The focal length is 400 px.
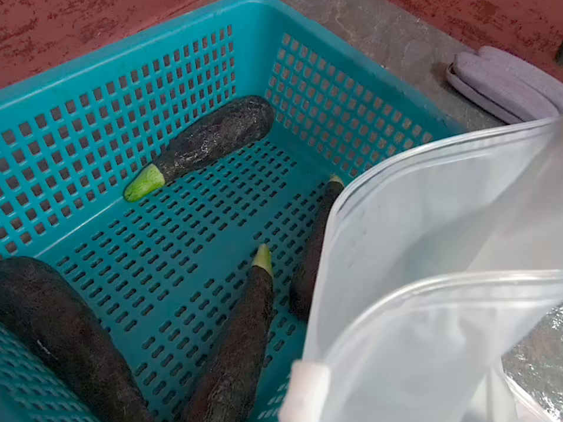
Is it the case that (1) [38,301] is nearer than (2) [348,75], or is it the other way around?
(1) [38,301]

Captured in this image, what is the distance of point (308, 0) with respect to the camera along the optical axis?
24.44 inches

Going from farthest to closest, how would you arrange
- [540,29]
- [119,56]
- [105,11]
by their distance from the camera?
1. [540,29]
2. [105,11]
3. [119,56]

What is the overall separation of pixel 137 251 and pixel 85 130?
9.2 centimetres

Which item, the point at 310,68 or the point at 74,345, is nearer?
the point at 74,345

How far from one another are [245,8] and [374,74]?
13.1 centimetres

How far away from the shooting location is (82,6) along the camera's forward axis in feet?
1.406

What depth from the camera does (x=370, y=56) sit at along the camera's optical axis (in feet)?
1.869

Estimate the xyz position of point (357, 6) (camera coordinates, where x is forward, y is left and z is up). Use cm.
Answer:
(64.3, -12.3, 30.3)

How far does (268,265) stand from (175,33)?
7.36 inches

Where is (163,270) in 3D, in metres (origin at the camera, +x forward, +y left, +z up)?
(0.317, 0.092, -0.045)

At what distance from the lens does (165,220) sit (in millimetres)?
344

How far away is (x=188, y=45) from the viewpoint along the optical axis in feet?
1.119

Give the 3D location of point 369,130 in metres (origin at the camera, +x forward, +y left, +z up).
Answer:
(0.375, -0.084, 0.071)

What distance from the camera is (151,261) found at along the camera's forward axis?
32.2 cm

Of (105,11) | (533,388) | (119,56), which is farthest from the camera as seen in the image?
(105,11)

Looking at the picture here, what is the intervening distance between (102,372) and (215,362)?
66mm

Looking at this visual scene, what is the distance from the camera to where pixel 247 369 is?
25.0cm

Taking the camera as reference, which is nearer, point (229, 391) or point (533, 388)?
point (229, 391)

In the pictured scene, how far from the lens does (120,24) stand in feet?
1.597

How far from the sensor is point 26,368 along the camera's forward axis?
0.220 meters

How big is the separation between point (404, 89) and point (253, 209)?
0.167 meters

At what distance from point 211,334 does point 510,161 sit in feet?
0.733
